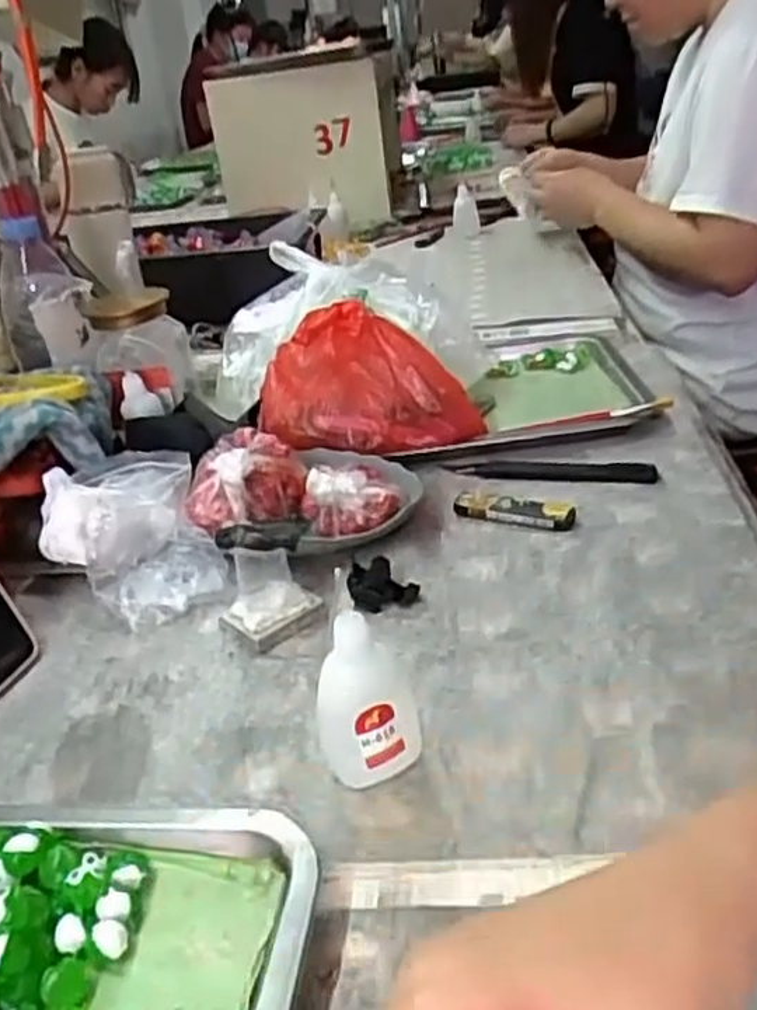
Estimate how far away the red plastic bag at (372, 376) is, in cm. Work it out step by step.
Edges: (257, 421), (485, 421)
Physical span ≈ 16.5 cm
Span in pixels = 485 - 257 = 228 px
Focal length ≈ 890 px
Distance from the camera = focal length × physical span / span in pixels = 890 × 16.5 / 228 = 64.4 cm
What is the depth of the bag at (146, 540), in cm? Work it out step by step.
Edges: (38, 547), (218, 548)
Physical span ≈ 11.6 cm
Span in pixels = √((218 - 38)² + (548 - 547)²) = 180 px
Distance from the camera = focal length × physical span / span in pixels = 890 × 11.6 / 180 = 57.4 cm
